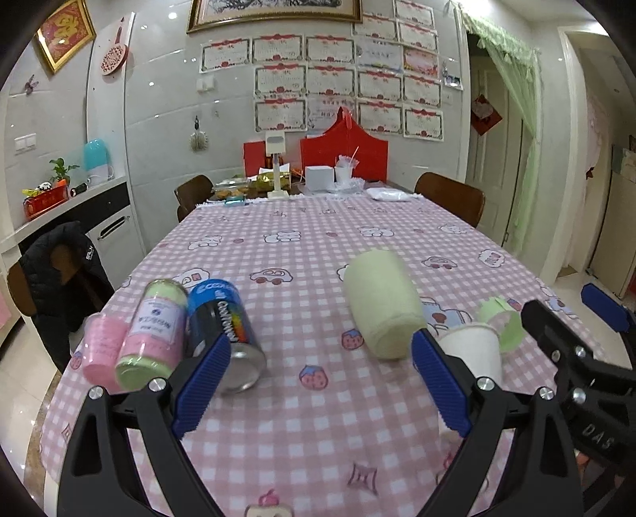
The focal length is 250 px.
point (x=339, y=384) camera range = 21.7 centimeters
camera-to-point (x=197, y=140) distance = 110.0 centimeters
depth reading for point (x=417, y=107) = 113.9 centimeters
